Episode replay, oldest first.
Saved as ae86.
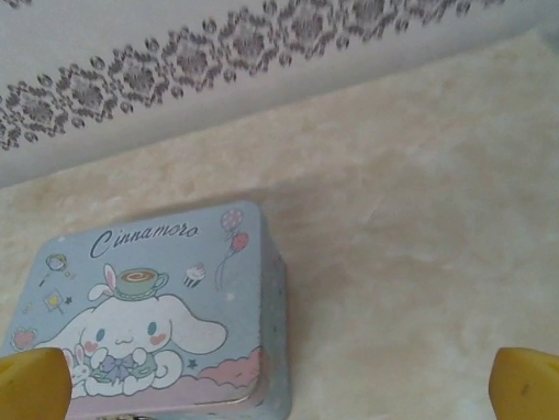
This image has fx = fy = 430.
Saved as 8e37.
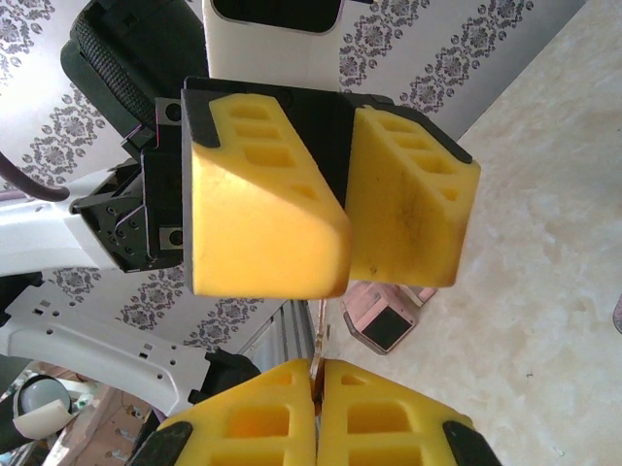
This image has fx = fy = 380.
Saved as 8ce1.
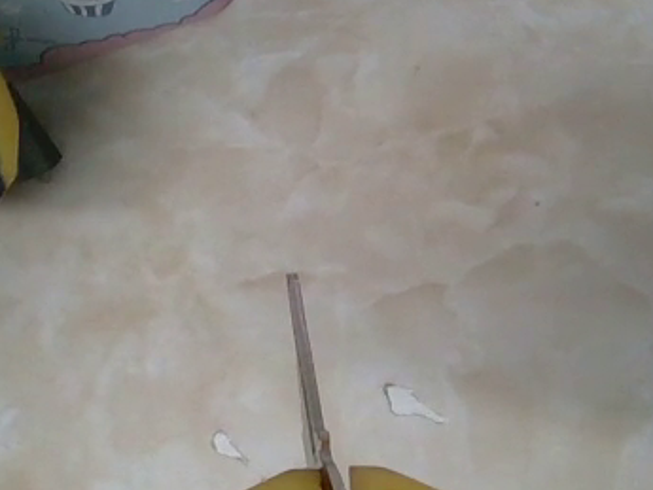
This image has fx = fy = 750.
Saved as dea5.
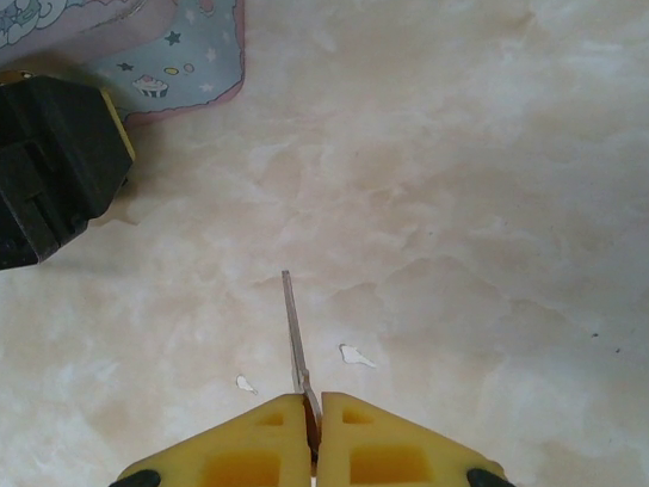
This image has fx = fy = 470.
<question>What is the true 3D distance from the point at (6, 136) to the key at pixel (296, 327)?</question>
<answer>5 inches</answer>
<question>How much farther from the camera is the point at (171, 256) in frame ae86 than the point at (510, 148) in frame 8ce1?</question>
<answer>4 inches</answer>
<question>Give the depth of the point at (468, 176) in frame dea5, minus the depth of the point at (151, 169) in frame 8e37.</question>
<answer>2 inches</answer>
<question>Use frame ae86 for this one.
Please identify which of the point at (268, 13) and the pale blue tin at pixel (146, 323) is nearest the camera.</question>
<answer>the pale blue tin at pixel (146, 323)</answer>
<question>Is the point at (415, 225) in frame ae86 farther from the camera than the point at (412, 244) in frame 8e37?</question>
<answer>yes</answer>
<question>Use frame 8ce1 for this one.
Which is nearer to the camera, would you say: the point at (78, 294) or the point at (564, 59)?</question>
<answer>the point at (564, 59)</answer>
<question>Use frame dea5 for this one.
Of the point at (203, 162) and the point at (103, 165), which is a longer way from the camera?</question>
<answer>the point at (203, 162)</answer>
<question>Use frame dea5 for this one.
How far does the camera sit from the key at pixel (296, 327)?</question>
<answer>8 inches</answer>
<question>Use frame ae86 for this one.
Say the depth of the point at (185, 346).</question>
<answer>9 inches</answer>
